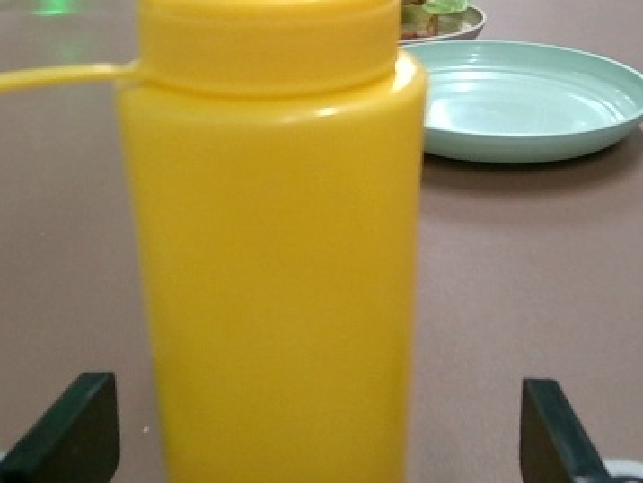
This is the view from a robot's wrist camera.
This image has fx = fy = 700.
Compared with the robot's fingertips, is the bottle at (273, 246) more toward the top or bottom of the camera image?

Top

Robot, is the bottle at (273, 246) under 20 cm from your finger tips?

Yes

